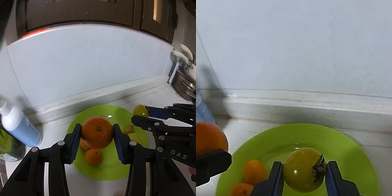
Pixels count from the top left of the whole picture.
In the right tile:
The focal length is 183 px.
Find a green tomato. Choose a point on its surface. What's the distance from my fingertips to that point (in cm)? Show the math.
Where the fingertips would meet: pixel (305, 167), depth ≈ 12.9 cm
Green tomato: pixel (305, 173), depth ≈ 10.6 cm
Ahead = object depth - fingertip depth = 10.6 - 12.9 = -2.3 cm
Right of the fingertips ≈ -0.1 cm
Down from the fingertips ≈ -0.3 cm
Distance = √(ahead² + right² + down²) = √((-2.3)² + (-0.1)² + (-0.3)²) = 2.3 cm
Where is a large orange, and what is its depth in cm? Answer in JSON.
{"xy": [204, 140], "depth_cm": 11.9}
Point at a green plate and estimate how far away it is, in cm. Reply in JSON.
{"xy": [349, 148], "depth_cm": 25.4}
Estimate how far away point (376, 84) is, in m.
0.24
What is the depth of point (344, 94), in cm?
27.0
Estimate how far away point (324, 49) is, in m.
0.22
